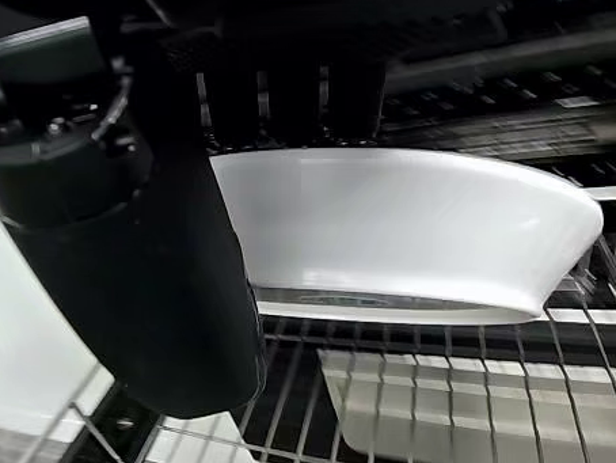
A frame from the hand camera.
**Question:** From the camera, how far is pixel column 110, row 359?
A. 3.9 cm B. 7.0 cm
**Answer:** B. 7.0 cm

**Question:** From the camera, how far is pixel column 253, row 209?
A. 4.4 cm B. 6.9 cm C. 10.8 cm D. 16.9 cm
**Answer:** C. 10.8 cm

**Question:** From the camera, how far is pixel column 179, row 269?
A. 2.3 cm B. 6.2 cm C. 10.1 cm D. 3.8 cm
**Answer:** B. 6.2 cm

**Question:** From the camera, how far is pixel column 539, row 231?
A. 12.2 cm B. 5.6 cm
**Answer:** A. 12.2 cm

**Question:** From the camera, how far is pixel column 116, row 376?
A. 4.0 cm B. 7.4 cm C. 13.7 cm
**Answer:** B. 7.4 cm

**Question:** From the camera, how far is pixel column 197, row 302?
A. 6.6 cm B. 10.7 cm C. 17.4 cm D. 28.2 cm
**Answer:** A. 6.6 cm

